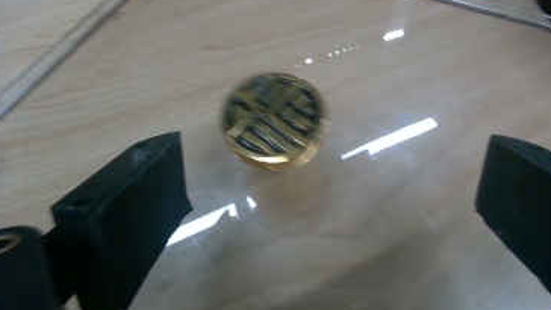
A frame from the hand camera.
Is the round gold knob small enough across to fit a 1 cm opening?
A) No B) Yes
A) No
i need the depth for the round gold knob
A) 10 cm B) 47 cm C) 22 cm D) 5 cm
A) 10 cm
